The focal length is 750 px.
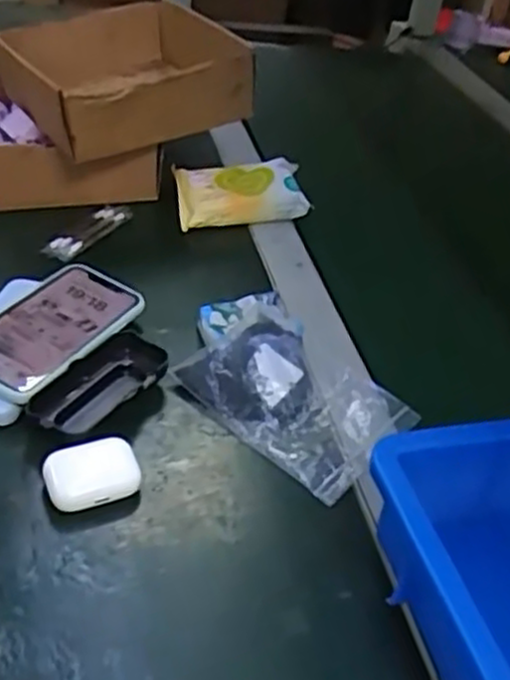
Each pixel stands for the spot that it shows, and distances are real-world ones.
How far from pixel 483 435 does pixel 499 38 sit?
1.203 metres

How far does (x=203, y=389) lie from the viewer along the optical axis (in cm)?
57.6

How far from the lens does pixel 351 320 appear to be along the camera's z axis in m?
1.643

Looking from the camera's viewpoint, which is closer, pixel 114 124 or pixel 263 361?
pixel 263 361

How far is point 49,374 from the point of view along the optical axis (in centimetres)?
53.0

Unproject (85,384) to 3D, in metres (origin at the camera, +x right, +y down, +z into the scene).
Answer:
(-0.126, 0.032, 0.555)

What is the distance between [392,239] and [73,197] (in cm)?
91.7

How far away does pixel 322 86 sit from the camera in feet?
4.548

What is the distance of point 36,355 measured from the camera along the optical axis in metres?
0.549

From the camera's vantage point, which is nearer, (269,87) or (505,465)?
(505,465)

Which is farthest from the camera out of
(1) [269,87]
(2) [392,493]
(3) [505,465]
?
(1) [269,87]

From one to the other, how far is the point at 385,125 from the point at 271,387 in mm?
1119

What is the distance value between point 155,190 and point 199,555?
435mm

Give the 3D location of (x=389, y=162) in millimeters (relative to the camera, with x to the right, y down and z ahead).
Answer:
(259, -343, 1452)

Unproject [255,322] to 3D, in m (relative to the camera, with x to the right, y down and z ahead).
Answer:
(0.000, -0.014, 0.612)

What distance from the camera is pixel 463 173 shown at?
4.885ft

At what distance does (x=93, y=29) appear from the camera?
2.663 feet

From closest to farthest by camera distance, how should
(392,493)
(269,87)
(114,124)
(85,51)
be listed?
(392,493), (114,124), (85,51), (269,87)

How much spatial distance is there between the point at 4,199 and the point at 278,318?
12.79 inches

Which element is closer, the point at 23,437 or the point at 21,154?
the point at 23,437

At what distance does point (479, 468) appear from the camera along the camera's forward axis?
0.482 m

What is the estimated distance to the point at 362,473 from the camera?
1.729 ft

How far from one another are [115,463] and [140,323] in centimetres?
15.6
